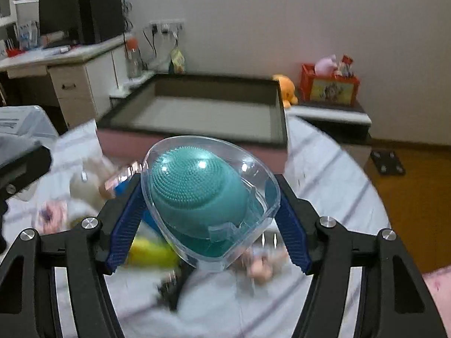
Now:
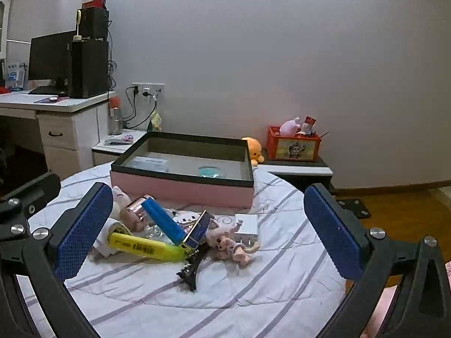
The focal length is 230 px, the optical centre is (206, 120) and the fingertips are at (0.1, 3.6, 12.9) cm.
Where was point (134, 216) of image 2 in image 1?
[113, 195]
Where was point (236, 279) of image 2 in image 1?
[248, 302]
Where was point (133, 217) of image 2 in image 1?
[112, 197]
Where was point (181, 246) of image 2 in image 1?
[171, 243]
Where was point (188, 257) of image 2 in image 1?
[180, 263]
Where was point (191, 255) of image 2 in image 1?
[183, 260]
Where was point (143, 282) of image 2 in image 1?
[115, 296]
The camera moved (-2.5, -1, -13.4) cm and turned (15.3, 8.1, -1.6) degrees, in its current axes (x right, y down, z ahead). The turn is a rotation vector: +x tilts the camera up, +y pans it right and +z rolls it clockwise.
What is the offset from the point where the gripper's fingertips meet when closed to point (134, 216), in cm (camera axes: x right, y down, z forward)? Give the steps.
Same point in image 1: (113, 195)
Lens distortion: large, but it mostly cancels out here
Corrected for the turn = (113, 195) rotated by (-15.3, -8.1, 1.6) degrees = (52, 277)
Disparity in x = 52 - 134 = -82 px
Pixels from centre = 52 - 206 = -154 px
Depth = (focal length × move right - pixels from centre × move ahead) / disparity = (230 × (-2.5) - (-154) × (-13.4)) / (-82) = (-575 - 2063.6) / (-82) = -2638.6 / (-82) = 32.2 cm
Right of the camera ≈ -11.3 cm
Down from the camera ≈ 15.0 cm
Offset = (right, down, depth) - fingertips = (-11.3, 15.0, 32.2) - (0.1, 3.6, 12.9) = (-11.4, 11.4, 19.3) cm
Would closing now pinch that exact spot? no
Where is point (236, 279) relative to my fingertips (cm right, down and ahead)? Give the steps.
Same point in image 1: (248, 302)
Lens distortion: too large to triangulate
Depth ≈ 24.1 cm
Right of the camera ≈ 3.9 cm
Down from the camera ≈ 20.4 cm
Offset = (right, down, depth) - fingertips = (3.9, 20.4, 24.1) - (0.1, 3.6, 12.9) = (3.8, 16.8, 11.2) cm
Would closing now pinch that exact spot? no
